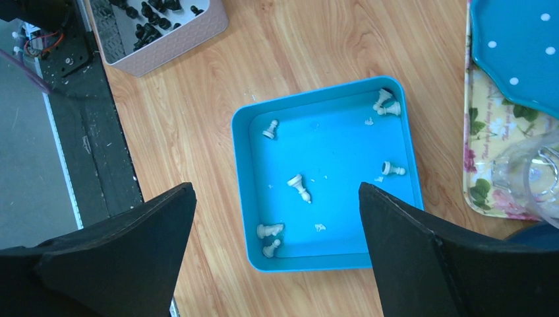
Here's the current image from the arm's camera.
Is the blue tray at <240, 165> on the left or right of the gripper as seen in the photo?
Left
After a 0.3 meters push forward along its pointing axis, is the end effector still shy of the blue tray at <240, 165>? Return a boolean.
False
